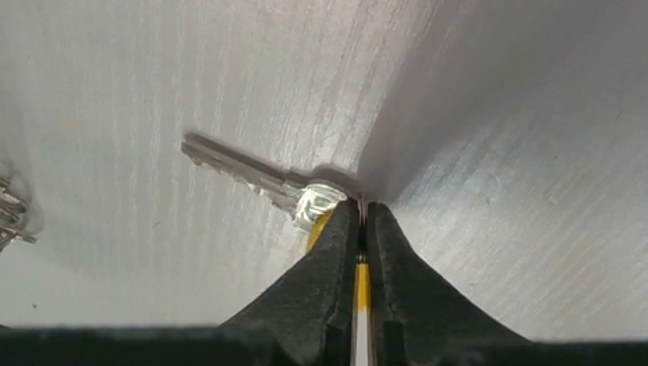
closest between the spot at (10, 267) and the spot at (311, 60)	spot at (311, 60)
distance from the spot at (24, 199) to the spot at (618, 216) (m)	0.181
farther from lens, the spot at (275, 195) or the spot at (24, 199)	spot at (24, 199)
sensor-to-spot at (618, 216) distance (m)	0.131
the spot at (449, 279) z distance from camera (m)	0.166
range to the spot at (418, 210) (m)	0.151
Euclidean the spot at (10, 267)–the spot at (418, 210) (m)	0.180
